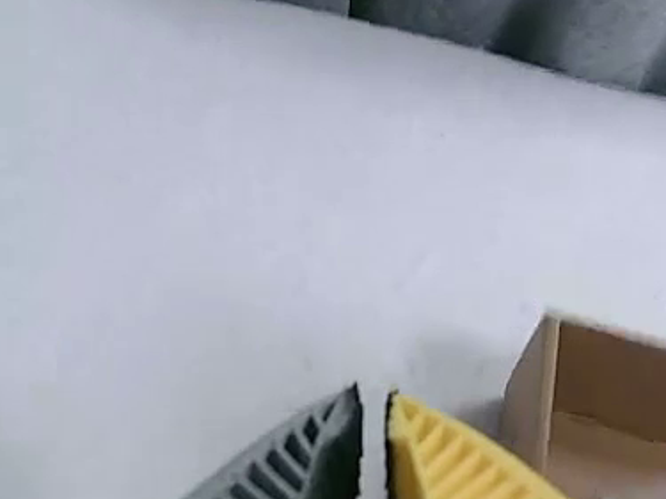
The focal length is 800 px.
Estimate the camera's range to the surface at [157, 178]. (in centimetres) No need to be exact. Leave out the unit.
36

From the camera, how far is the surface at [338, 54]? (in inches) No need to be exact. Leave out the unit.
17

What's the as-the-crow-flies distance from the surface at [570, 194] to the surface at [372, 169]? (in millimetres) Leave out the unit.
100

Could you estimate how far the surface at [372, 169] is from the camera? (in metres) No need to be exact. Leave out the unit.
0.38

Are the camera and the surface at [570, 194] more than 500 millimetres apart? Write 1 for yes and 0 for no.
0

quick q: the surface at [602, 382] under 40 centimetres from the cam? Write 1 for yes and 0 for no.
1

